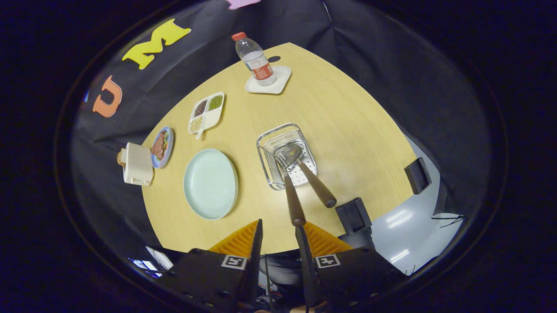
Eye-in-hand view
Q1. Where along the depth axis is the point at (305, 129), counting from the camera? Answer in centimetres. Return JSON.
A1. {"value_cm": 30.9}

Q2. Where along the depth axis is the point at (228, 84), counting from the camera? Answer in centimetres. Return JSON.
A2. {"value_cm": 44.4}

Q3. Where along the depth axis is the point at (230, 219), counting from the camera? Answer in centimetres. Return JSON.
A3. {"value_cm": 31.0}

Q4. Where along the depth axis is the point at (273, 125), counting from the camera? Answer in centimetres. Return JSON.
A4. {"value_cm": 33.7}

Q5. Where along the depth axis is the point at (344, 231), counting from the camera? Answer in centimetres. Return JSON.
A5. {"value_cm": 23.1}

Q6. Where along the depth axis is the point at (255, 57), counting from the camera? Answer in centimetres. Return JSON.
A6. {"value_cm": 25.5}

